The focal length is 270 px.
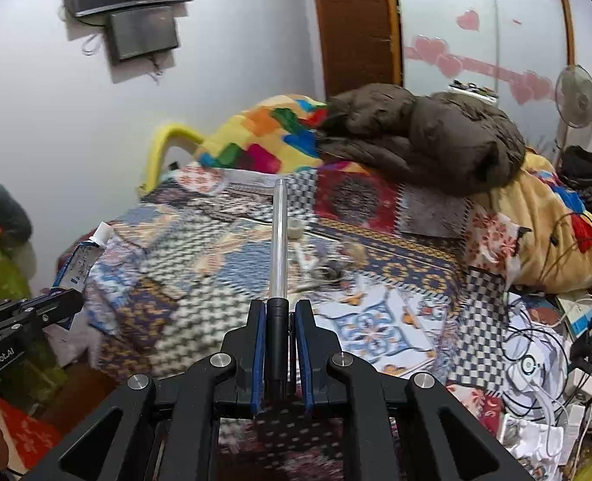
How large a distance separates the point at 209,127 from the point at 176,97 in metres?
0.325

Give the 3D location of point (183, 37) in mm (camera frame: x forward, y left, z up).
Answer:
(1109, 629, 1204)

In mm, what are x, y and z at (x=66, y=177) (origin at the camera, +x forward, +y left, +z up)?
(844, 1036, 295)

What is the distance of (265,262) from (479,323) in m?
0.419

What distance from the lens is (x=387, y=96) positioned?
66.6 cm

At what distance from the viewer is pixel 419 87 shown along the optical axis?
1648 mm

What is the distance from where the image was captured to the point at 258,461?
0.949ft

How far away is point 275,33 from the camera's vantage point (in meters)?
1.780

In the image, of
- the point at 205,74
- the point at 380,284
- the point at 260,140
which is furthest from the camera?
the point at 205,74

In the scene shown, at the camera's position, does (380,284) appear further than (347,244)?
No

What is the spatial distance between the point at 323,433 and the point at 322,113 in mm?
1007

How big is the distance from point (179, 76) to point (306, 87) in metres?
1.619

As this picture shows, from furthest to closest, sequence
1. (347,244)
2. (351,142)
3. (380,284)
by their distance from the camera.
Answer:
(351,142)
(347,244)
(380,284)

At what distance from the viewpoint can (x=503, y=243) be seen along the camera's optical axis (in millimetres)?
377

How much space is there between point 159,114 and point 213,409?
1540 millimetres

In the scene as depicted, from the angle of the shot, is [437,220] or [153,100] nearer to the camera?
[437,220]

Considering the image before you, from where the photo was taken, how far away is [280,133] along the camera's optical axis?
82.3 centimetres

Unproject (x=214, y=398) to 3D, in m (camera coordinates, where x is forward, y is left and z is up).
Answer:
(0.062, 0.022, -0.044)

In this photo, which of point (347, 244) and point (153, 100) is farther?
point (153, 100)

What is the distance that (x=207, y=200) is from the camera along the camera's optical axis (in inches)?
26.62

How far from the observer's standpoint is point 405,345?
0.317m

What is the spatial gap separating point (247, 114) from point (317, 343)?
963 mm

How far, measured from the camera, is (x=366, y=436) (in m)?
0.047
